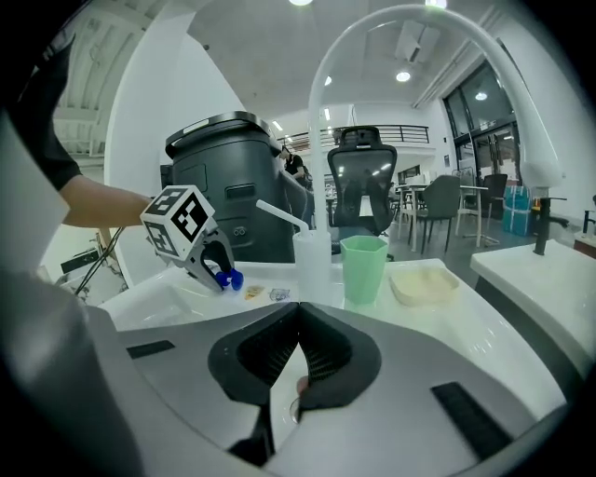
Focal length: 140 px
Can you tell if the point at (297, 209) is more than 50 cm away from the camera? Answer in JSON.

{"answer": true}

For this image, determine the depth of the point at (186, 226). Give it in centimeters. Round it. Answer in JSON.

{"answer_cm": 16}

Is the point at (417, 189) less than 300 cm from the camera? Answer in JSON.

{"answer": true}

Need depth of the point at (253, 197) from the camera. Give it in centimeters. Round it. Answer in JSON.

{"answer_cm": 54}

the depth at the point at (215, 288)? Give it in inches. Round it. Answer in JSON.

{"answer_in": 9}

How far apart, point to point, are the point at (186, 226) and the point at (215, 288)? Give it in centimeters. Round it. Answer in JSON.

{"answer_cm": 14}

